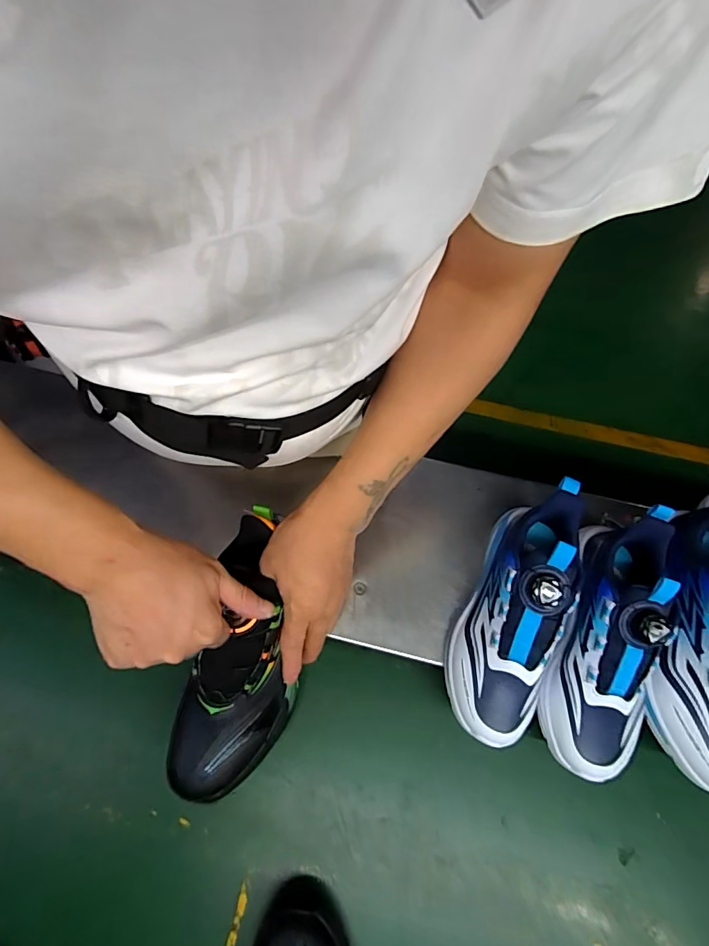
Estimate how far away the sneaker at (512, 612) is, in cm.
44.3
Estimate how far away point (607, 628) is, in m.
0.397
